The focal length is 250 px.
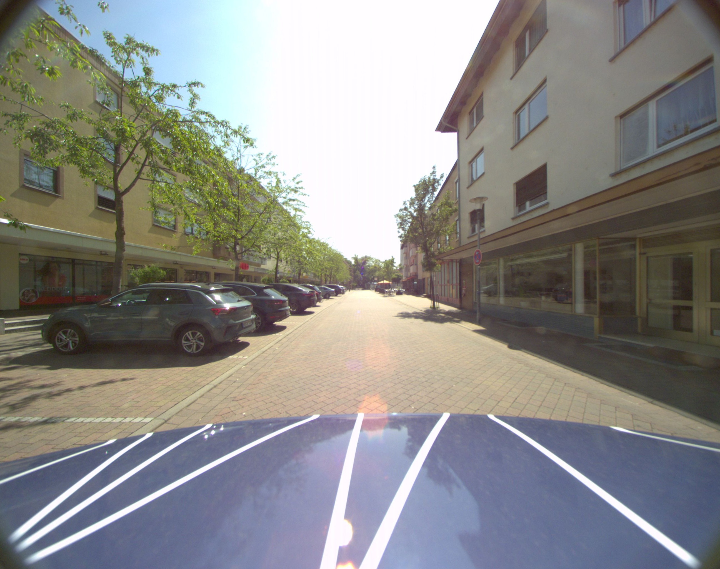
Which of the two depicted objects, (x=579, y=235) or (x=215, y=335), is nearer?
(x=215, y=335)

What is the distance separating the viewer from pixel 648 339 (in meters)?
6.53

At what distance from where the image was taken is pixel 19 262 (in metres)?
9.98

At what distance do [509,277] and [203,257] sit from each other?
2266 centimetres

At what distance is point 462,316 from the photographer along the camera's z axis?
12600 millimetres

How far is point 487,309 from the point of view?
12279mm

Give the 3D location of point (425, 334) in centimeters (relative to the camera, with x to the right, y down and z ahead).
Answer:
(214, 157, 837)

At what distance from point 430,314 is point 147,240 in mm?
17747

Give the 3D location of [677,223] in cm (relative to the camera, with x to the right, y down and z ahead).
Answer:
(620, -125, 496)

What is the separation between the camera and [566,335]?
7.60m

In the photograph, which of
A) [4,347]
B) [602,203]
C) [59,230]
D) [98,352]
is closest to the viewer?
[602,203]

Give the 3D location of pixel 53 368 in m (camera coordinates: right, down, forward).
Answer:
(-6.08, 1.60, 4.98)

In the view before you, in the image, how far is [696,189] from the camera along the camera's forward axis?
399cm

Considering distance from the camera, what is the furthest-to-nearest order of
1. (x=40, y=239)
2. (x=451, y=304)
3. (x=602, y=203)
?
1. (x=451, y=304)
2. (x=40, y=239)
3. (x=602, y=203)

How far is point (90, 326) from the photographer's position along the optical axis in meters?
5.21

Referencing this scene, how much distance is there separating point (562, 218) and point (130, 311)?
33.9 feet

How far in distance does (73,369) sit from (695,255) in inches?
519

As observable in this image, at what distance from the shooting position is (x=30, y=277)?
35.4ft

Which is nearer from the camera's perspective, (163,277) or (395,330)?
(395,330)

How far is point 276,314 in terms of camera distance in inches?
324

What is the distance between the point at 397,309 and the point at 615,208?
1242 centimetres

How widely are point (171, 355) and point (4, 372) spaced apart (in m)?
2.55

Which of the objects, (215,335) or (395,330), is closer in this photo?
(215,335)
